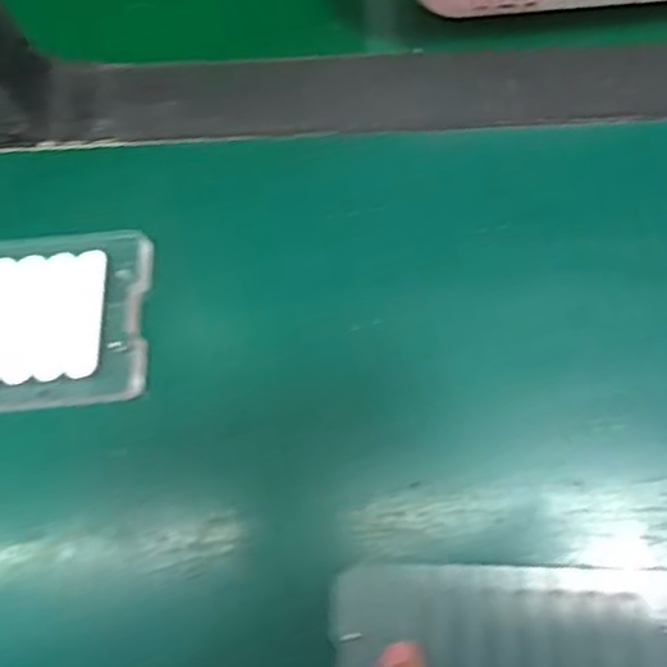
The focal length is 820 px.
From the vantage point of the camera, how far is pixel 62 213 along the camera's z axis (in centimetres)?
43.7

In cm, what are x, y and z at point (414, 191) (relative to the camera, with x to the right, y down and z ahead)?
(4.8, -8.4, 47.4)

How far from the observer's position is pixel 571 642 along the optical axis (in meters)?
0.300

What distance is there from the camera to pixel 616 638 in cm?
29.6

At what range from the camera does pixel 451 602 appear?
31.0 cm

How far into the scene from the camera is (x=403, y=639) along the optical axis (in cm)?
30.7

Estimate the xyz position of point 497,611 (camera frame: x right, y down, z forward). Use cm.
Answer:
(6.1, 9.7, 30.8)

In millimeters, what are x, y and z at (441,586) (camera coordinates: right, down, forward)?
(41, 89, 312)

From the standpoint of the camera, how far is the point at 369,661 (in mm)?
305

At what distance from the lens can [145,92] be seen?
0.388 m

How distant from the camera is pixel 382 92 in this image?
0.376m

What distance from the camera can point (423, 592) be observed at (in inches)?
12.26

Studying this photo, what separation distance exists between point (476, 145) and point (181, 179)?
166mm
